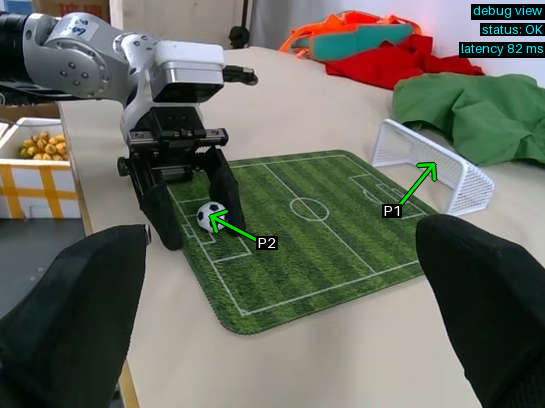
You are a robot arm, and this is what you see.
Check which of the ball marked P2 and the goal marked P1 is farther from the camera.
the goal
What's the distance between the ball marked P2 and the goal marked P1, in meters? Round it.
0.27 metres
